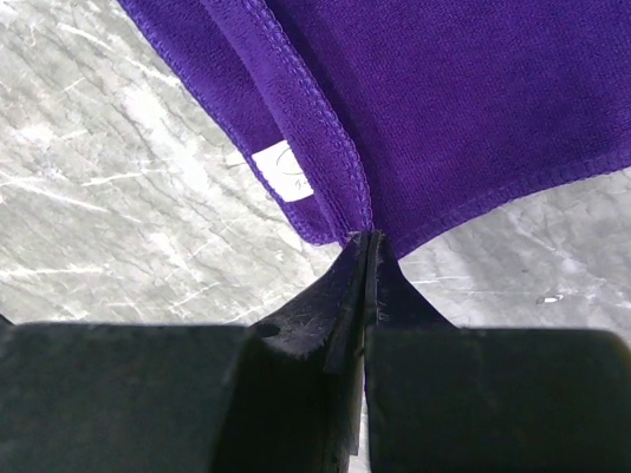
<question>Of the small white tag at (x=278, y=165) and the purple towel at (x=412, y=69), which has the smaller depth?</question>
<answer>the purple towel</answer>
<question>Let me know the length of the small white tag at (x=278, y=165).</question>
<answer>~0.9 inches</answer>
